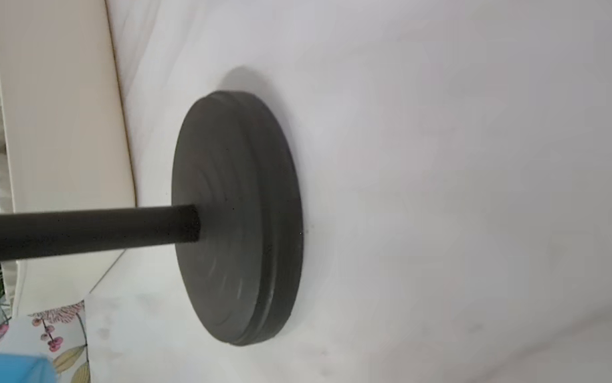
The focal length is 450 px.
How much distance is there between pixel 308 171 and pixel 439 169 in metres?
0.066

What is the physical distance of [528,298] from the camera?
0.096 meters

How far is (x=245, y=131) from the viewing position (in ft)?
0.619

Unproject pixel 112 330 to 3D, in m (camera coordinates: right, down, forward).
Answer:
(-0.205, 0.143, 0.524)

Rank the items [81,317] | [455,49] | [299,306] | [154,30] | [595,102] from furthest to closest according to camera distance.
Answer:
[81,317] → [154,30] → [299,306] → [455,49] → [595,102]

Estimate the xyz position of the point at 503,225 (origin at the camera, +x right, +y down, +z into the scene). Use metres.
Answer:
(0.048, 0.007, 0.102)

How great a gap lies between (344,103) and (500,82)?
6.1cm

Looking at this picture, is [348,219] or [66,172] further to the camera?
[66,172]

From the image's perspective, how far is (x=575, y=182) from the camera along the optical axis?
0.086 m

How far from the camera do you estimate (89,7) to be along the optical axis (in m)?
0.422

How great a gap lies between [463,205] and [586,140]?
0.035 meters

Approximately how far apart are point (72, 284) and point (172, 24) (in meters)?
0.247

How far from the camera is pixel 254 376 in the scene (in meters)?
0.225

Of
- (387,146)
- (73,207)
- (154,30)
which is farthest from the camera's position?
(73,207)

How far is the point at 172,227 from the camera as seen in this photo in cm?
21.2

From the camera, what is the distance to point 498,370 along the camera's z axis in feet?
0.338

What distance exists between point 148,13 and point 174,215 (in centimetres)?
17.0

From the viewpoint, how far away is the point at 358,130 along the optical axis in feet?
0.486

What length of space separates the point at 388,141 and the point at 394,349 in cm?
6.1

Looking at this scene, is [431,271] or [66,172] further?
[66,172]

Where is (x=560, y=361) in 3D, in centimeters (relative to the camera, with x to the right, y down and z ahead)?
(5.7, 3.5, 8.9)

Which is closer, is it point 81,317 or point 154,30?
point 154,30

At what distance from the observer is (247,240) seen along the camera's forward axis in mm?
185
